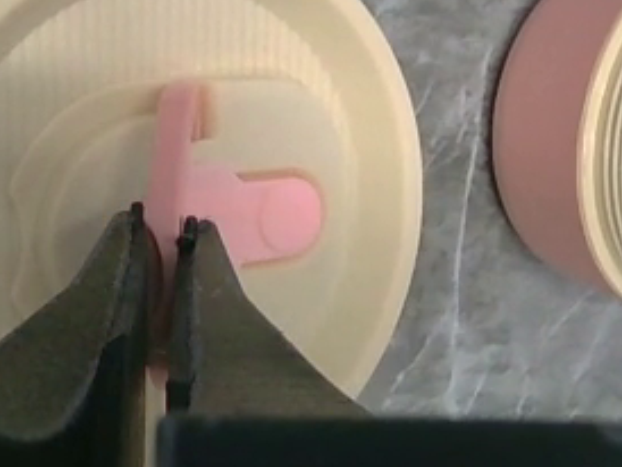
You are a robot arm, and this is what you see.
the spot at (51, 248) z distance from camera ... 6 inches
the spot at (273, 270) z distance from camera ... 7 inches
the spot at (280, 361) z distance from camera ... 4 inches
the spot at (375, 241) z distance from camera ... 7 inches
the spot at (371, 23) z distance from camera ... 7 inches
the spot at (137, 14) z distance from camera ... 6 inches
